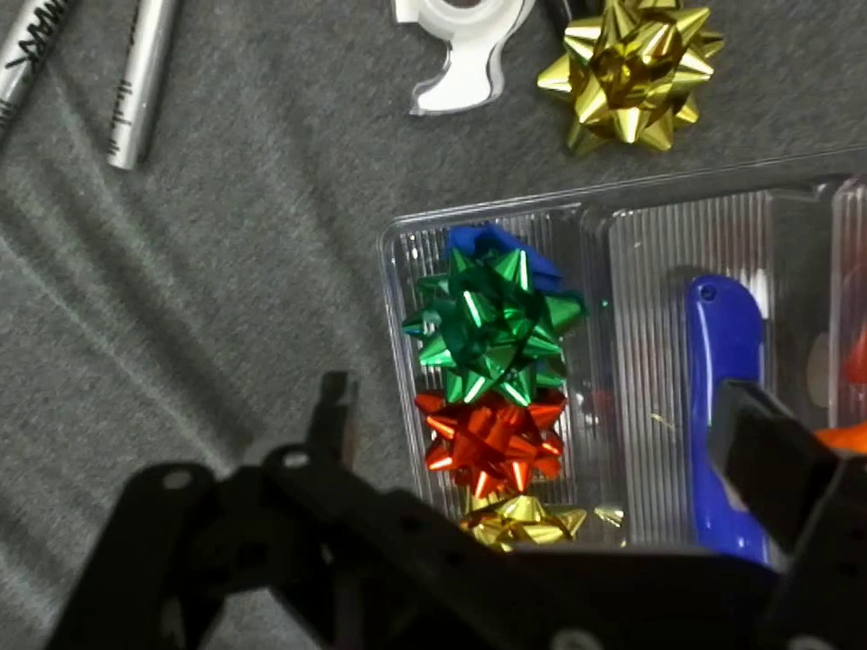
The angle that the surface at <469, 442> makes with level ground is 18 deg.
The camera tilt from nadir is 16 deg.
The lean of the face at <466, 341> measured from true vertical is 57 deg.
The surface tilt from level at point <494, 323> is 9 deg.
